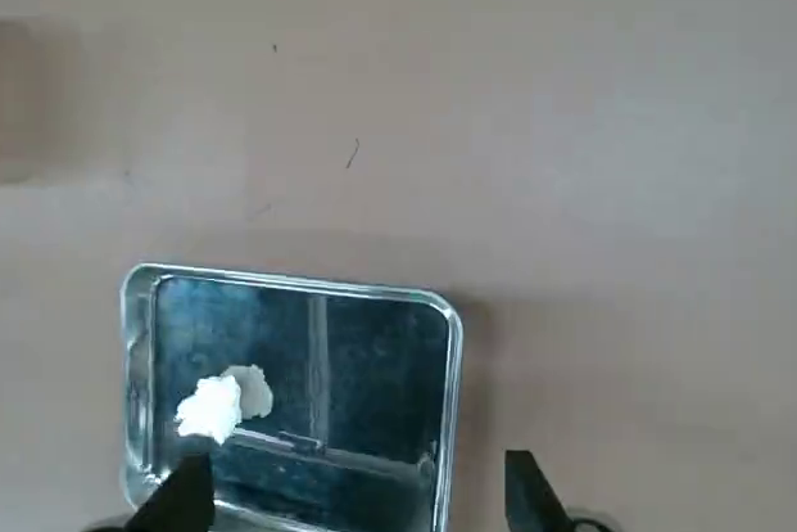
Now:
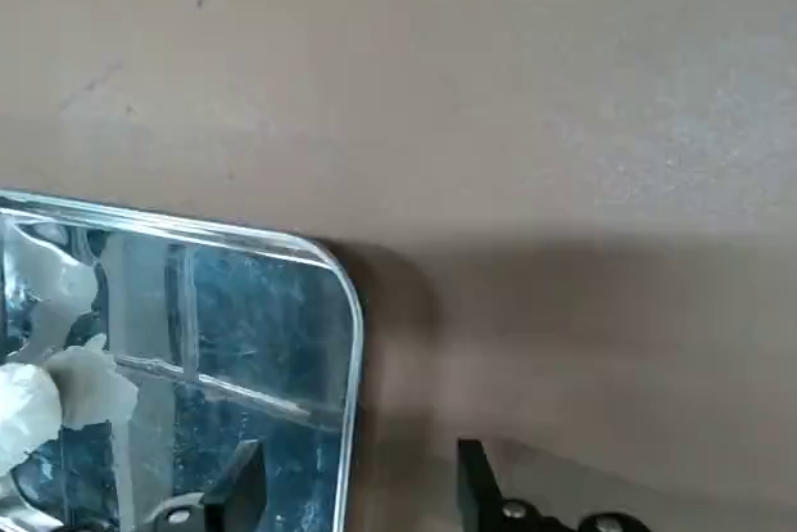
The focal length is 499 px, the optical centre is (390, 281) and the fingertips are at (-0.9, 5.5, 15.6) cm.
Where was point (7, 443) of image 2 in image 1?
[226, 425]
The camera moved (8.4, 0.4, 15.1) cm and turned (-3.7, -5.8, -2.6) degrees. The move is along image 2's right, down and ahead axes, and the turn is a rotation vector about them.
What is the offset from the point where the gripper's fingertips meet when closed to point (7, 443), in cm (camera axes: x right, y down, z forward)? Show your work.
In image 1: (226, 425)
Lens distortion: small
Without the rotation = (226, 425) rotated by (3.7, 5.8, 2.6) degrees = (277, 381)
Disparity in x = 277 − 7 = 270 px
Pixels from centre = 277 − 390 = -113 px
Depth = (focal length × move right − pixels from centre × move ahead) / disparity = (499 × 8.4 − (-113) × 15.1) / 270 = (4191.6 − (-1706.3)) / 270 = 5897.9 / 270 = 21.8 cm
Right of the camera ≈ -16.9 cm
Down from the camera ≈ 7.2 cm
Offset = (right, down, depth) − fingertips = (-16.9, 7.2, 21.8) − (-0.9, 5.5, 15.6) = (-16.0, 1.7, 6.2) cm
Would closing now pinch that exact spot? no
